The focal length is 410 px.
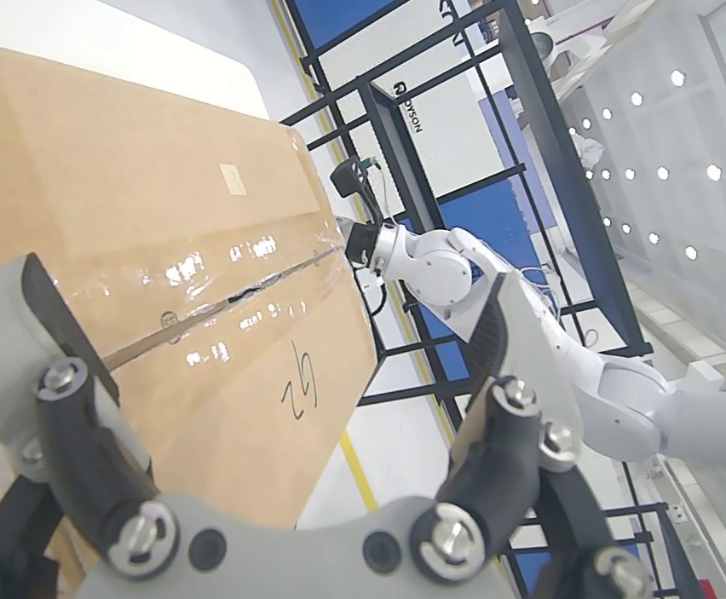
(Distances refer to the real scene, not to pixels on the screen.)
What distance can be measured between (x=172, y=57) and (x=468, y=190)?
2768 mm

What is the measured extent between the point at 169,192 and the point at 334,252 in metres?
0.190

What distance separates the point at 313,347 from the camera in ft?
0.922

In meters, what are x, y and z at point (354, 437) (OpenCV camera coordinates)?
(-0.048, 0.687, 2.111)

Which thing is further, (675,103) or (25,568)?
(675,103)

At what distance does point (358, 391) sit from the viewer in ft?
1.108

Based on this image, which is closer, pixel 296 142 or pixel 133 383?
pixel 133 383

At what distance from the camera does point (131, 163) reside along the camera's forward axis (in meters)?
0.162

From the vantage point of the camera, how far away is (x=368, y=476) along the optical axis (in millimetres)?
2111

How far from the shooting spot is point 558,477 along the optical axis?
9.0 centimetres

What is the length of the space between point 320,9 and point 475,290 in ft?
10.732

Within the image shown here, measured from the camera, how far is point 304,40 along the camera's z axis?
119.13 inches

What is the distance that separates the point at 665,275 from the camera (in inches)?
223.60

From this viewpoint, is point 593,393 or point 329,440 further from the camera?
point 593,393

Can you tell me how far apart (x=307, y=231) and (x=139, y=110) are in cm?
16.0

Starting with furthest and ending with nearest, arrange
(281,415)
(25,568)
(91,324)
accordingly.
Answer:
(281,415)
(91,324)
(25,568)

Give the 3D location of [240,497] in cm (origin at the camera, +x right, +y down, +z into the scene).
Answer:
(-5.5, 8.9, 18.3)

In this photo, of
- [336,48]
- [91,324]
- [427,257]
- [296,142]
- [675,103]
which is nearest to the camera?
[91,324]

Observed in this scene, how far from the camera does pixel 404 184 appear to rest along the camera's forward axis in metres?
1.018

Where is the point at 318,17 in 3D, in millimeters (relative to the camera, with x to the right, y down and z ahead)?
(-323, -2189, 2945)

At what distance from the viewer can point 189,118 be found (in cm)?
21.0

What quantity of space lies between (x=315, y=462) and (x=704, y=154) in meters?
6.044

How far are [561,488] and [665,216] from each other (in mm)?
6611
